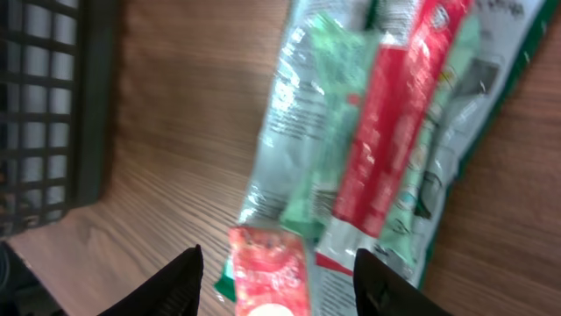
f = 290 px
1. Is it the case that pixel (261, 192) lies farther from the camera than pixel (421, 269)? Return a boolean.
true
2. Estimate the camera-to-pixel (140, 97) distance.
30.7 centimetres
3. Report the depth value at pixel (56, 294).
46.9 centimetres
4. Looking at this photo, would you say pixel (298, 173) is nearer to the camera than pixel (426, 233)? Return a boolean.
false
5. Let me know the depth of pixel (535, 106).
13.7 centimetres
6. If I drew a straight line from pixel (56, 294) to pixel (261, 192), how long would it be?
49.0 centimetres
